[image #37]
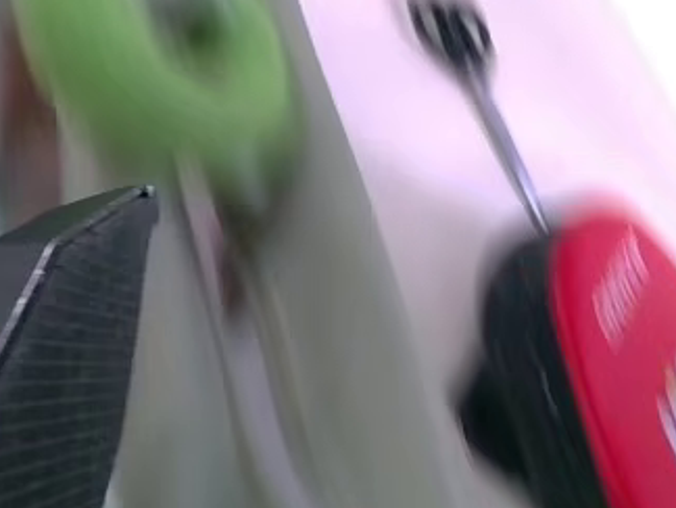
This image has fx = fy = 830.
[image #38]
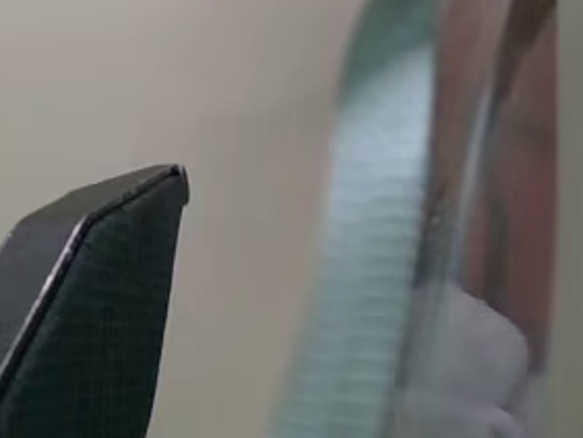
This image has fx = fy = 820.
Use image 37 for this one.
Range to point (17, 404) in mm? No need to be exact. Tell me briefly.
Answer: Approximately 67 millimeters.
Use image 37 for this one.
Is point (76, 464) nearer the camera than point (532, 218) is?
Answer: Yes.
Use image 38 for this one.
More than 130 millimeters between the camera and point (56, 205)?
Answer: No.
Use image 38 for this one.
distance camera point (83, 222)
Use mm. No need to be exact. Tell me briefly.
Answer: Looks like 79 millimeters.
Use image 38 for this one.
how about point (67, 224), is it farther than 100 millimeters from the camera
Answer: No.
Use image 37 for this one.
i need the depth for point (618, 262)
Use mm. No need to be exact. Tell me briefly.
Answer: Roughly 378 millimeters.
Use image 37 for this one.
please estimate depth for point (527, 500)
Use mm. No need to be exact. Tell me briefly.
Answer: Approximately 374 millimeters.
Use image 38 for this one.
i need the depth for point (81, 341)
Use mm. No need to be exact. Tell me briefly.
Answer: Approximately 73 millimeters.
